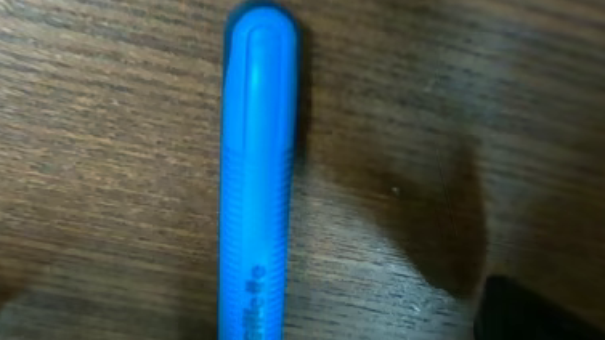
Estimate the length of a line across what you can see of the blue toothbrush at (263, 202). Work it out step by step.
Actual size ≈ 1.0 cm
Edges: (221, 201), (288, 203)
Apparent size = √((288 - 221)² + (203 - 201)²) = 67 px
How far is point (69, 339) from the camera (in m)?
0.103
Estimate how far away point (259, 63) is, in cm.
7.0
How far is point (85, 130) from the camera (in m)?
0.085
